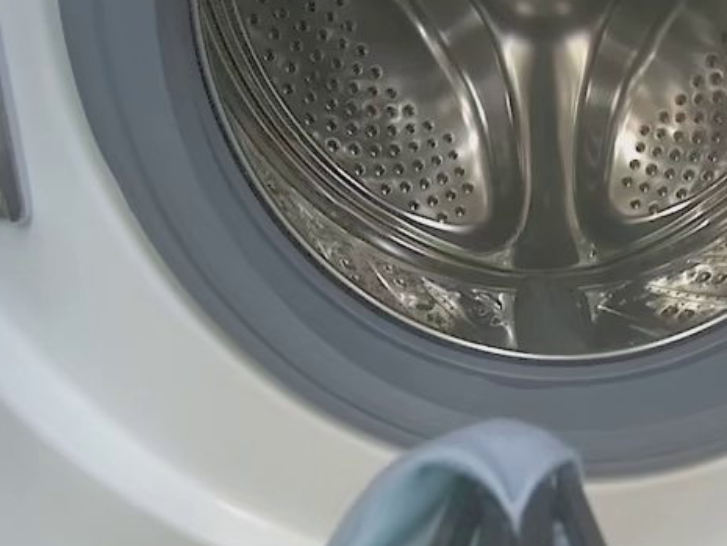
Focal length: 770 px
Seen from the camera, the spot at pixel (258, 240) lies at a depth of 300 millimeters.
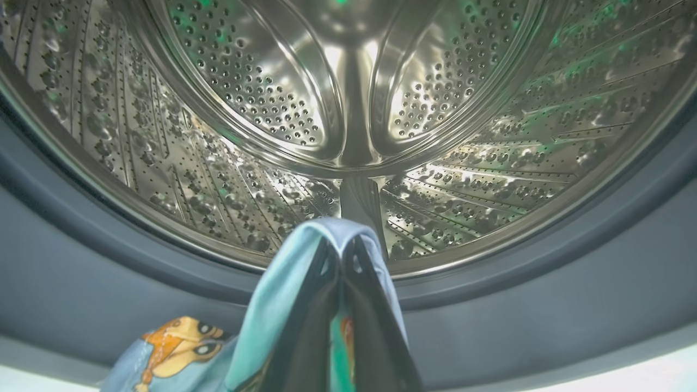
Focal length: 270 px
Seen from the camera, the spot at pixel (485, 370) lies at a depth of 146 millimeters.
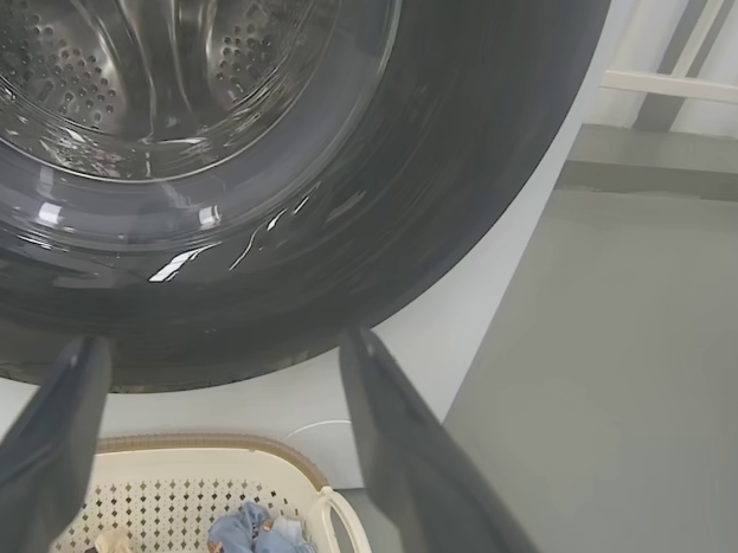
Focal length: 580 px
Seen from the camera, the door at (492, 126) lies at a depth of 333 millimeters.
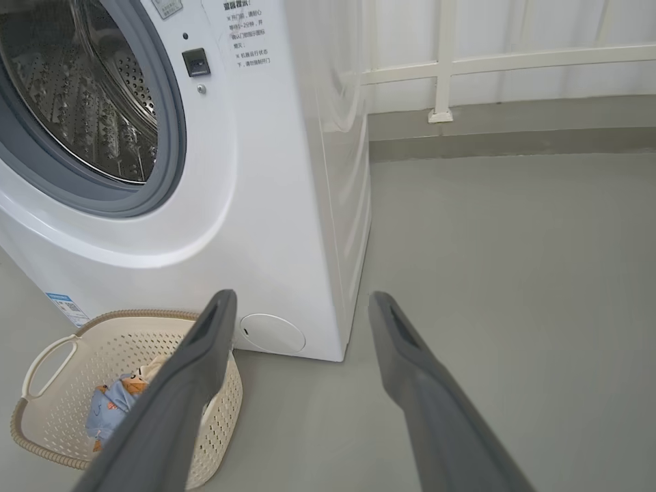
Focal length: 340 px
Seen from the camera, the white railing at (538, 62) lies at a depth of 964 millimeters.
